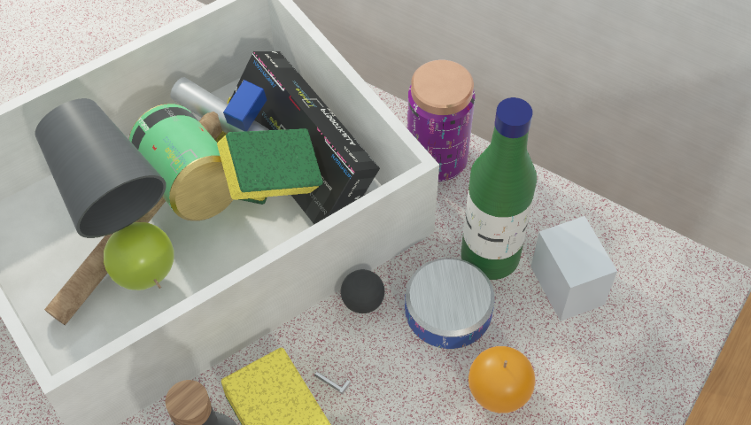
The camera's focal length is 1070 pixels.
Question: Pick the farther one: pixel (708, 138) or the sponge at pixel (269, 163). Answer in a sentence.
Answer: Of pixel (708, 138) and the sponge at pixel (269, 163), the more remote from the camera is pixel (708, 138).

Question: Pick the farther one: pixel (624, 363) or pixel (647, 176). Answer in a sentence.
Answer: Of pixel (624, 363) and pixel (647, 176), the more remote from the camera is pixel (647, 176).

Question: Pick the farther one: pixel (441, 52) or pixel (38, 185). Answer in a sentence.
Answer: Of pixel (441, 52) and pixel (38, 185), the more remote from the camera is pixel (441, 52).

Question: How far away from the viewer does pixel (312, 112) sit? I need it in mm. A rough figure will do. Answer in a sentence.
Answer: Pixel (312, 112) sits 1072 millimeters from the camera.

Question: Along the viewing direction, how far away is the block at pixel (244, 105)? I need it in mm. A rough figure will do. Answer in a sentence.
Answer: Looking through the camera, the block at pixel (244, 105) is about 1065 millimeters away.

